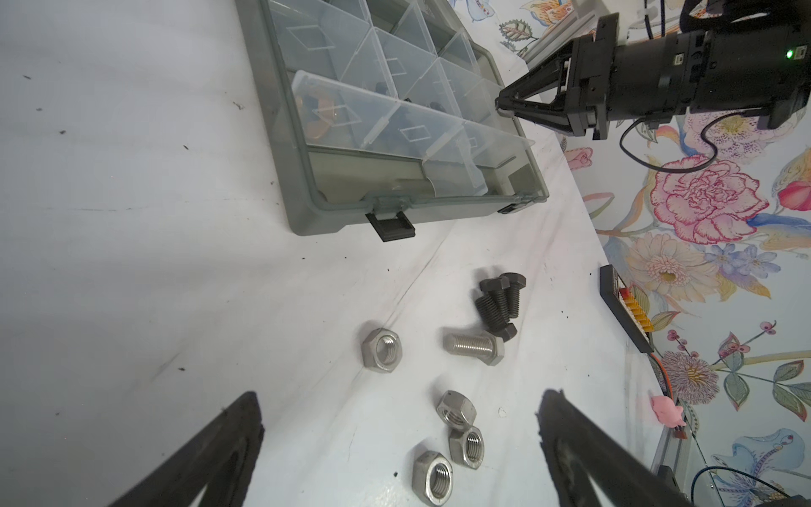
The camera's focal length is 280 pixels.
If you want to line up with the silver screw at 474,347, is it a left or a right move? Right.
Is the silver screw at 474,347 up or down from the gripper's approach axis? Down.
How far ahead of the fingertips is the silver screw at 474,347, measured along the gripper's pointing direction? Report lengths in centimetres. 10.7 centimeters.
